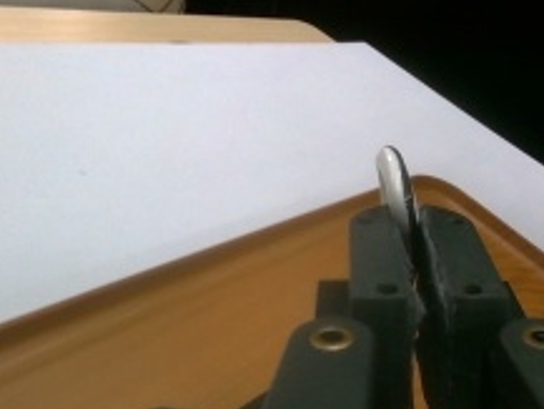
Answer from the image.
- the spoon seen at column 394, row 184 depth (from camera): 116 millimeters
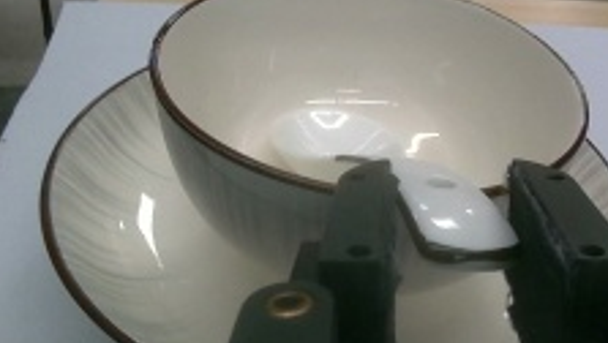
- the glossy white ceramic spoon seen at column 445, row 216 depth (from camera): 93 millimeters
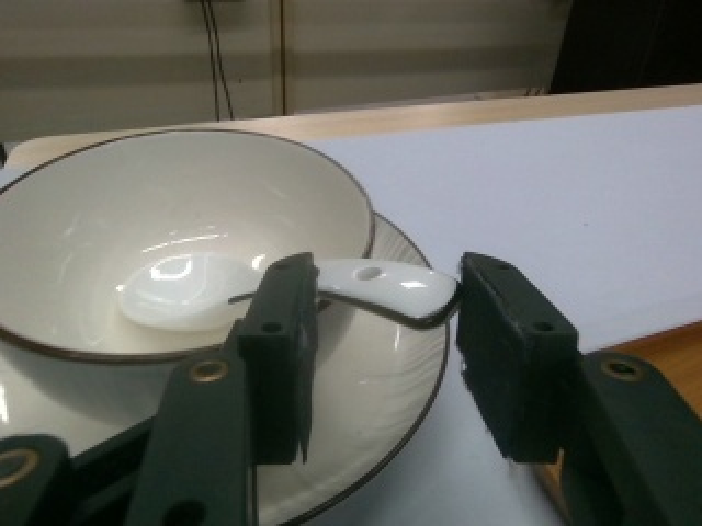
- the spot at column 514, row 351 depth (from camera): 77 millimeters
